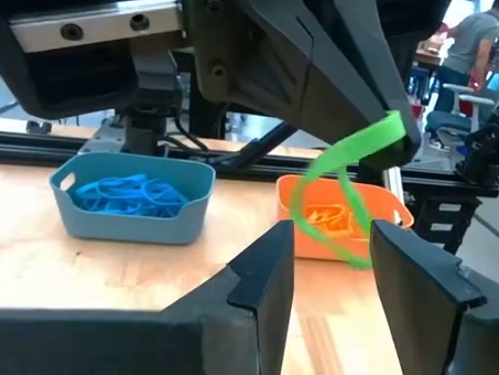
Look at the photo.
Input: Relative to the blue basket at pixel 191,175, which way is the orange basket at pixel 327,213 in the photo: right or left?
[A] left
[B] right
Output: B
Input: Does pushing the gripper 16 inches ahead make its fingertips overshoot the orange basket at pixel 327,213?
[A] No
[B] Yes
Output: B
